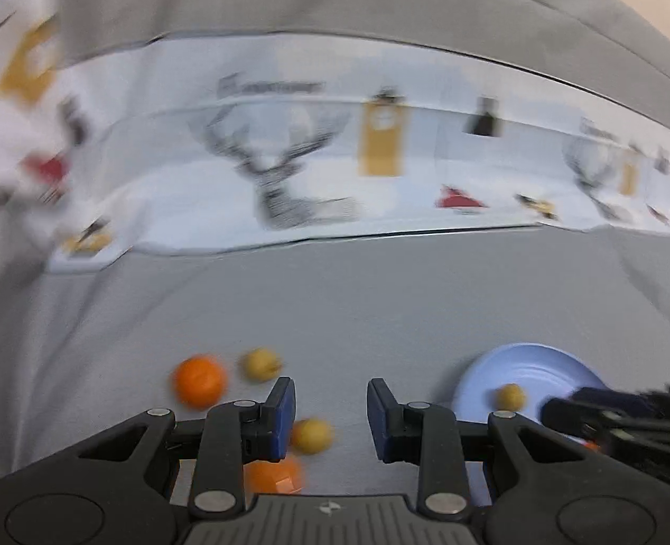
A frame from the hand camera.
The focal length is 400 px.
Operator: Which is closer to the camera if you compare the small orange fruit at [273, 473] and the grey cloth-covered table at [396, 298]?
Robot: small orange fruit
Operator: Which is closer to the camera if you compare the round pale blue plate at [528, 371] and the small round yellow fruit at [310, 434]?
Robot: small round yellow fruit
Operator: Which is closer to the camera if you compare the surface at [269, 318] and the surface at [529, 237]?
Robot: surface at [269, 318]
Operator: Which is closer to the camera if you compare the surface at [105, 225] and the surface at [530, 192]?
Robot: surface at [105, 225]
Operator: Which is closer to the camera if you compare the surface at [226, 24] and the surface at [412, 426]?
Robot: surface at [412, 426]
